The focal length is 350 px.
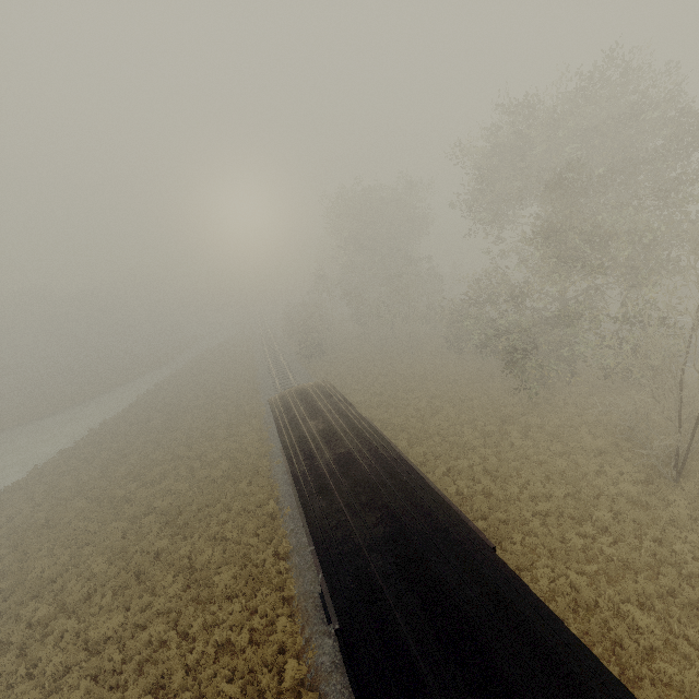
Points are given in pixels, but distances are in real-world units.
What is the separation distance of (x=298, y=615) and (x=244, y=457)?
1324 centimetres

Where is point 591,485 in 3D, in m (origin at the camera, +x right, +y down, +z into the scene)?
(10.82, 6.08, 15.63)

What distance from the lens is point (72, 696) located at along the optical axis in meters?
11.1

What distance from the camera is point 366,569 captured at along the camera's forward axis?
7402 mm

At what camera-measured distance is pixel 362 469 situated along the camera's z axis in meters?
10.7

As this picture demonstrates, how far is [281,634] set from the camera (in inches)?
466

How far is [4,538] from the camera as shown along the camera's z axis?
20453mm

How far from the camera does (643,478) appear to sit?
15.0 meters

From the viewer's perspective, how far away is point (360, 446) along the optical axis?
39.2 ft

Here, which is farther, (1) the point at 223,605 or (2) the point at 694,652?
(1) the point at 223,605

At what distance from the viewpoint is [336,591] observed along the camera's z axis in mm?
7215

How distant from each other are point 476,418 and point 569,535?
10021 millimetres

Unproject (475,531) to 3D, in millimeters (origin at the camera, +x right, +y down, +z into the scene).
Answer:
(2878, 4148, 7973)

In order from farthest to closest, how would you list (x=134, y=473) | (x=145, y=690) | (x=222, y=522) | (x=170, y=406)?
1. (x=170, y=406)
2. (x=134, y=473)
3. (x=222, y=522)
4. (x=145, y=690)

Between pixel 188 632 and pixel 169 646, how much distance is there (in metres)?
0.81

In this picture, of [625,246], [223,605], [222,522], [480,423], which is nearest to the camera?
[223,605]

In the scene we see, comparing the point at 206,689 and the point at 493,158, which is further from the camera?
the point at 493,158

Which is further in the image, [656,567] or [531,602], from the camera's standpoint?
[656,567]

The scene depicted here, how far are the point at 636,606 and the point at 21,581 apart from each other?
25.3m

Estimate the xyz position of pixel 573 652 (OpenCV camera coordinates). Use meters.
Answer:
(3.46, 4.67, 5.38)
